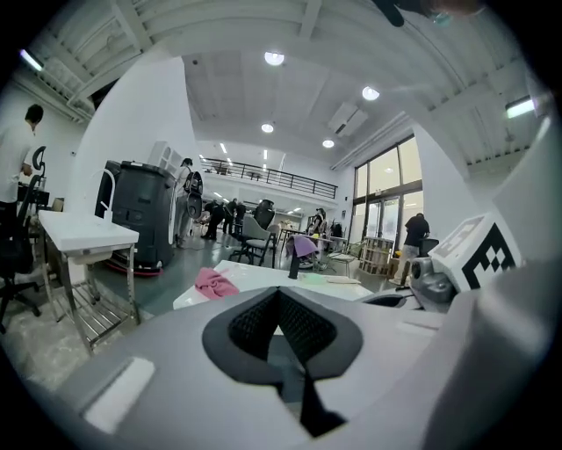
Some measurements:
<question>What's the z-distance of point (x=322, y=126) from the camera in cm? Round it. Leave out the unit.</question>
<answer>508</answer>
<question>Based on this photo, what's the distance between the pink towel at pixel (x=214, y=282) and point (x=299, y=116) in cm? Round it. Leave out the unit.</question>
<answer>672</answer>
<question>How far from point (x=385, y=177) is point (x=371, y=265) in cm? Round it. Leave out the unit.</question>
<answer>359</answer>
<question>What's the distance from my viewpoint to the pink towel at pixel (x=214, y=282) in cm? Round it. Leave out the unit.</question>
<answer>32</answer>
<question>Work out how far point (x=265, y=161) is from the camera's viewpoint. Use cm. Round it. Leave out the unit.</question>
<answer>761</answer>
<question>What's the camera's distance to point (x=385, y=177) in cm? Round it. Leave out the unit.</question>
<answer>407</answer>
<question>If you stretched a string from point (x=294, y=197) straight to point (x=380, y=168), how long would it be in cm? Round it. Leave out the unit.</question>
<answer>405</answer>
